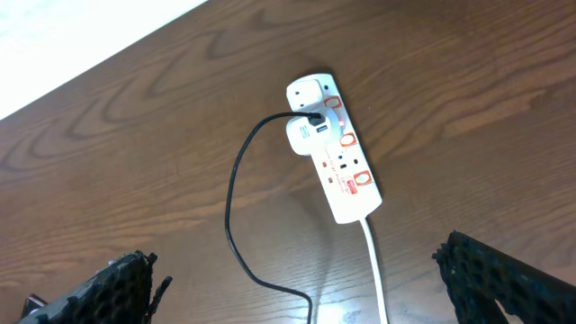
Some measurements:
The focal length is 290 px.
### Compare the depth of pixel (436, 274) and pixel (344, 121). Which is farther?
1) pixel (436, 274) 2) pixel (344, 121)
2

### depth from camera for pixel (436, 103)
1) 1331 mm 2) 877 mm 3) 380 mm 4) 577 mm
3

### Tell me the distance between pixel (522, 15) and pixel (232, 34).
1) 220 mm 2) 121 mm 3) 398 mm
3

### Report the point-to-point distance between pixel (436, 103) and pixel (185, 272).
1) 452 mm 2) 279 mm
1

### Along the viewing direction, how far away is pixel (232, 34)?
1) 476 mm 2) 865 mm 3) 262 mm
1

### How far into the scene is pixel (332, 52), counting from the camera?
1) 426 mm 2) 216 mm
1

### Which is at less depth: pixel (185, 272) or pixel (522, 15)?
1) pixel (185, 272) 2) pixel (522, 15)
2

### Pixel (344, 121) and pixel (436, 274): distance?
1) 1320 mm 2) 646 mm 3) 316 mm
3

